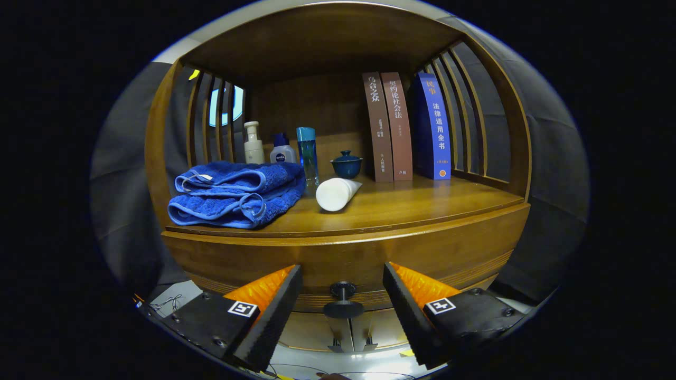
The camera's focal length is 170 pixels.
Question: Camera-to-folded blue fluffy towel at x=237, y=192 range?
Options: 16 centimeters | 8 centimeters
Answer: 16 centimeters

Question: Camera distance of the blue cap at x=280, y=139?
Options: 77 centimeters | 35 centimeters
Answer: 35 centimeters

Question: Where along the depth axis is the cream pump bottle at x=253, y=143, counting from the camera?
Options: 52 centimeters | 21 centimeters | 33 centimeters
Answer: 33 centimeters

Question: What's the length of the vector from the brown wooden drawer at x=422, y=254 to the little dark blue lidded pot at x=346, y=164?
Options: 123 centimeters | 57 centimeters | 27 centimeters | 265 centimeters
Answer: 27 centimeters

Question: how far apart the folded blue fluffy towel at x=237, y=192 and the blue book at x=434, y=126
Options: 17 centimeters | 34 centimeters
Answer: 34 centimeters

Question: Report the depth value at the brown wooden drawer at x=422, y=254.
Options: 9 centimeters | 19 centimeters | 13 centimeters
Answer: 13 centimeters

